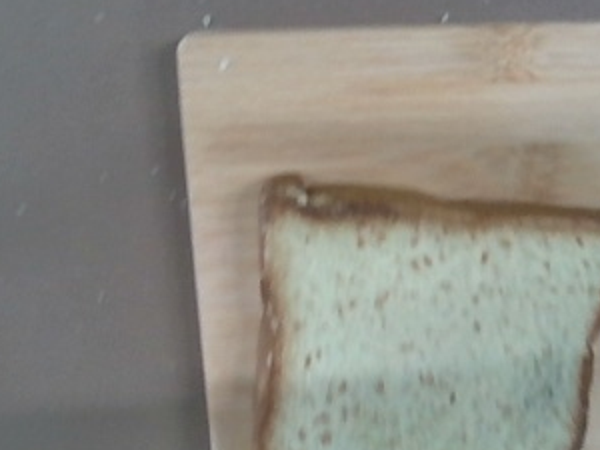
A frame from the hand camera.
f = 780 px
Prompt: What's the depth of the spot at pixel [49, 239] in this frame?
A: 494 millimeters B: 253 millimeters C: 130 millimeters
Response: B

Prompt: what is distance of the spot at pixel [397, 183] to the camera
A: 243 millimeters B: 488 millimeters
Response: A

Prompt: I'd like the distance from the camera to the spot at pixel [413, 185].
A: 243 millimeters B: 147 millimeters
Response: A

